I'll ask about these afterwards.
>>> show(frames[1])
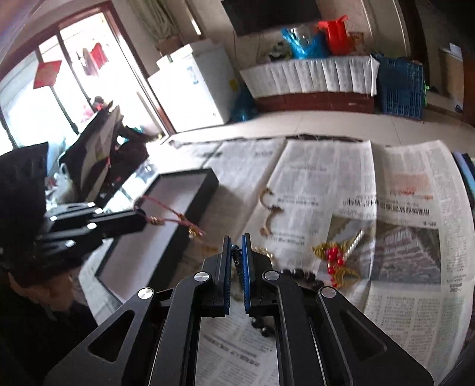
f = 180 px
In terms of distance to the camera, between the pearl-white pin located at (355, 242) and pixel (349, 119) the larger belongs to pixel (349, 119).
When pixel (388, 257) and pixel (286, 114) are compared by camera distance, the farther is pixel (286, 114).
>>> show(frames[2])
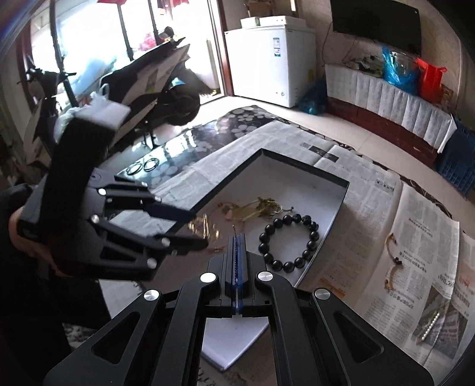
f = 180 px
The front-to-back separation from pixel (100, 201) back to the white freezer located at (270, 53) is 44.0 inches.
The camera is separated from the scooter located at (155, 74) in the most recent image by 37.0 inches.
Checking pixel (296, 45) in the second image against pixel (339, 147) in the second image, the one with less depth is pixel (339, 147) in the second image.
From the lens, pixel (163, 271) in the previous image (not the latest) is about 9.4 inches away.
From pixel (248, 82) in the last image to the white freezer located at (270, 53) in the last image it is 18.5 inches.
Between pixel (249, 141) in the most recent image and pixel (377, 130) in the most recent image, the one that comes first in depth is pixel (249, 141) in the most recent image.
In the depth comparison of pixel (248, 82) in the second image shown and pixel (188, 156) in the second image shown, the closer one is pixel (188, 156) in the second image shown.
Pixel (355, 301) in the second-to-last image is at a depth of 5.6 inches.
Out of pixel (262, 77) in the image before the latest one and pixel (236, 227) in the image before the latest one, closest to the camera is pixel (236, 227) in the image before the latest one.
